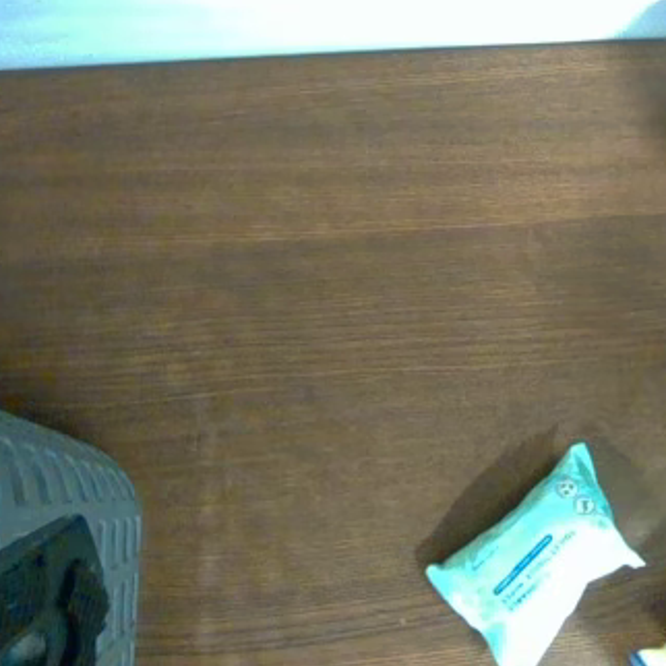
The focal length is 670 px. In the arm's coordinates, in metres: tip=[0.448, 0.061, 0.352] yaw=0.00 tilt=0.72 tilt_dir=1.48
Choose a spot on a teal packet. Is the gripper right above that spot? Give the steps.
Teal packet: at (511, 580)
Spot straight below the gripper: (393, 504)
Error right in the image: about 0.074 m
Error up in the image: about -0.045 m
Image right, in the arm's axes = (cos(yaw), sin(yaw)) = (cos(0.00), sin(0.00)) = (1.000, 0.000)
Image up, in the arm's axes = (-sin(yaw), cos(yaw)) = (0.000, 1.000)
Move = error right * image right + error up * image up = 0.074 * (1.000, 0.000) + (-0.045) * (0.000, 1.000) = (0.074, -0.045) m
New position = tip + move = (0.448, 0.061) + (0.074, -0.045) = (0.522, 0.016) m
Distance to move = sqrt(0.074^2 + (-0.045)^2) = 0.087 m
Lined up (within 0.02 m)? 0.087 >= 0.02, so no
